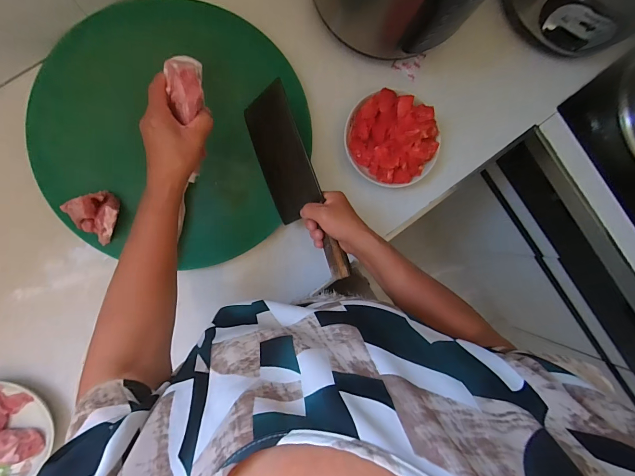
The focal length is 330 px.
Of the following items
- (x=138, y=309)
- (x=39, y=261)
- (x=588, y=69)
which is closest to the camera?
(x=138, y=309)

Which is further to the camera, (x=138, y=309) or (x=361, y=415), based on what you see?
(x=138, y=309)

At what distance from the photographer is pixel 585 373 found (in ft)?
0.950

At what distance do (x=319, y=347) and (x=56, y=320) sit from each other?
1.842ft

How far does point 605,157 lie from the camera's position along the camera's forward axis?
2.431ft

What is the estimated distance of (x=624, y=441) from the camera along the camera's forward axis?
181mm

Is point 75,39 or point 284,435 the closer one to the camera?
point 284,435

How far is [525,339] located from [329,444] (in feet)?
4.757

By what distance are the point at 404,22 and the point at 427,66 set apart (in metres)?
0.209

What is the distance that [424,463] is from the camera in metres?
0.170

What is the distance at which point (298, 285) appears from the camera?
622 millimetres

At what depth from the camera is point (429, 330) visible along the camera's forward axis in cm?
29.2

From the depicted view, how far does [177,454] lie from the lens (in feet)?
0.703

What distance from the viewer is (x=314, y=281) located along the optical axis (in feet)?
2.017

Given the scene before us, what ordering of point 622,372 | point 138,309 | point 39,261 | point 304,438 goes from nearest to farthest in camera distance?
point 304,438 → point 138,309 → point 39,261 → point 622,372

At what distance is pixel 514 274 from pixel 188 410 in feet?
3.974

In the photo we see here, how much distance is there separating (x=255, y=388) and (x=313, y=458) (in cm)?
7.4

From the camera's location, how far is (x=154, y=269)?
357 mm

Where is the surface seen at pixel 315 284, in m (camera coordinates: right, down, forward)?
(-0.004, 0.086, 0.614)

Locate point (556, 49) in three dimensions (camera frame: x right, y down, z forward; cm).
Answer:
(43.1, -34.1, 60.0)

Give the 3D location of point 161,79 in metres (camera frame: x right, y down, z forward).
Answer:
(-0.181, -0.184, 0.374)

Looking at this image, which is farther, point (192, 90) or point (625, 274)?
point (625, 274)
